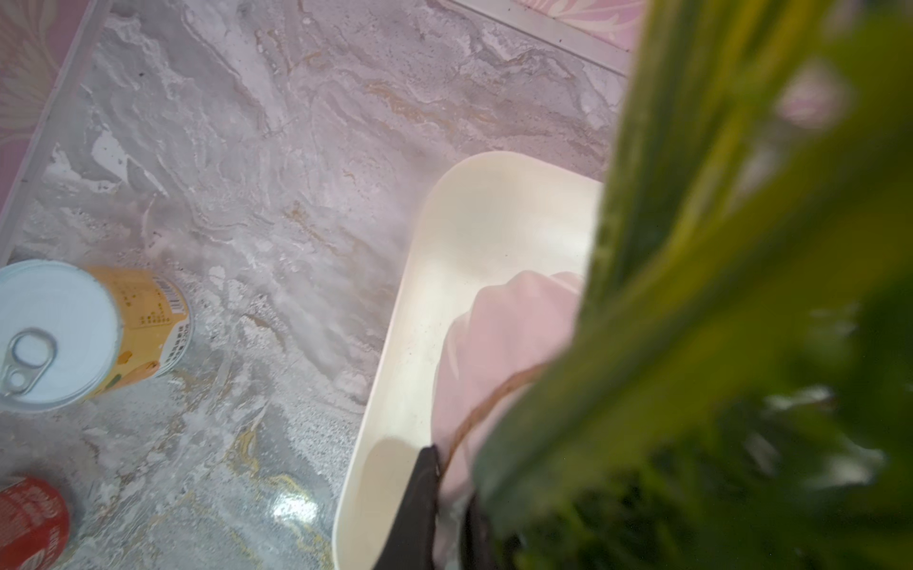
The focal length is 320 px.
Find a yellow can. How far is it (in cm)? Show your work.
Position in the image: (73, 335)
Endpoints: (96, 267), (96, 395)
Apparent span = 395 - 267 = 128 px
True span ≈ 6.5 cm
Distance from the camera = focal length * true span / apparent span = 320 * 6.5 / 128 = 16.2 cm
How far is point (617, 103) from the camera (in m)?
0.28
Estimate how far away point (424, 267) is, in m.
0.25
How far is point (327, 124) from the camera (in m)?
0.25
